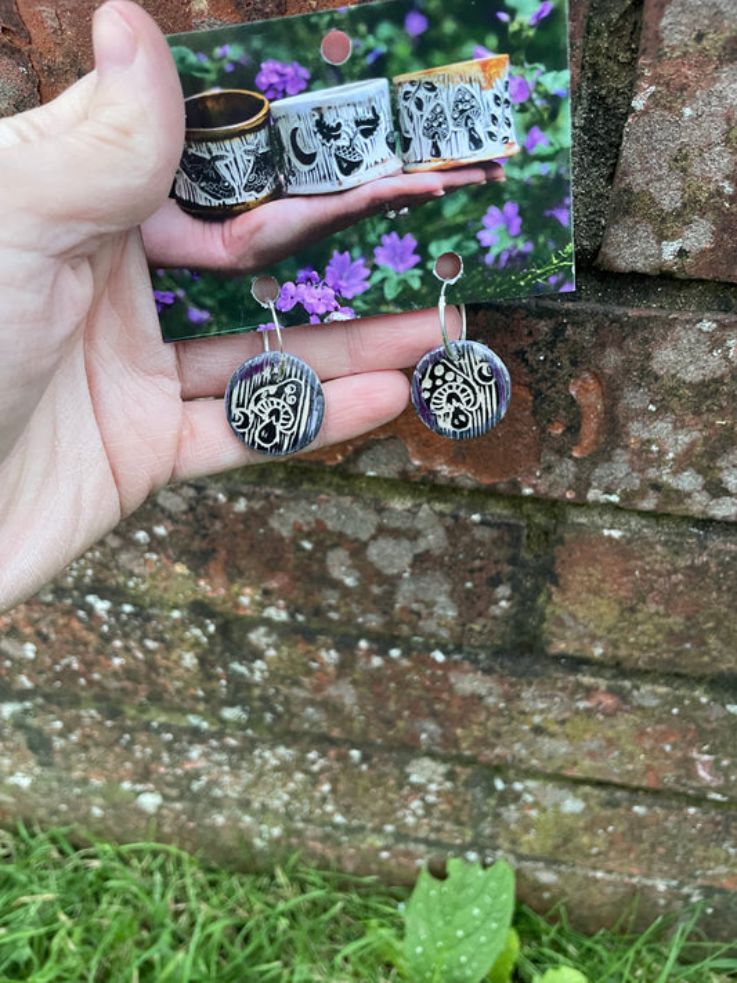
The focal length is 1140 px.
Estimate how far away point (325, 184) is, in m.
0.23
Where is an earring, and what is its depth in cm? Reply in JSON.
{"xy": [459, 375], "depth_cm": 24.4}
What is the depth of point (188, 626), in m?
0.32
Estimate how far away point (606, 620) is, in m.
0.29
